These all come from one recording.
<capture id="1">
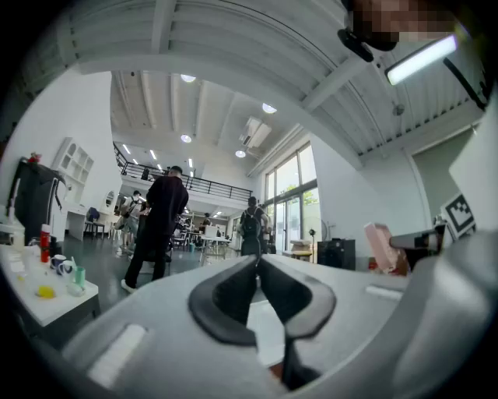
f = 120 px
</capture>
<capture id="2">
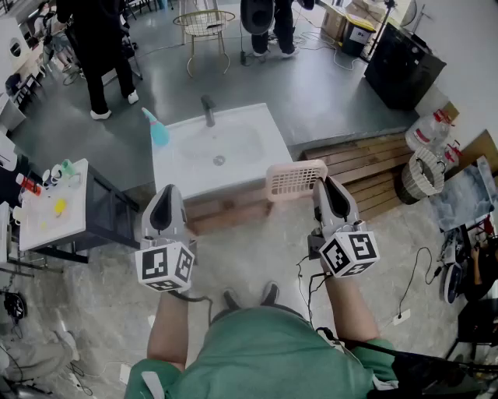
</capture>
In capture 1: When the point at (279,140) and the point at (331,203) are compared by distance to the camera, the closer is the point at (331,203).
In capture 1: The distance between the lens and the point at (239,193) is 6.51 m.
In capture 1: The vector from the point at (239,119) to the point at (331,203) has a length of 4.82 m.
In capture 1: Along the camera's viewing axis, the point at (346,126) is 1.49 m out.
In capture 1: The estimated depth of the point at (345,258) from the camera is 1.53 m.
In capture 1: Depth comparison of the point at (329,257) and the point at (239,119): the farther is the point at (239,119).
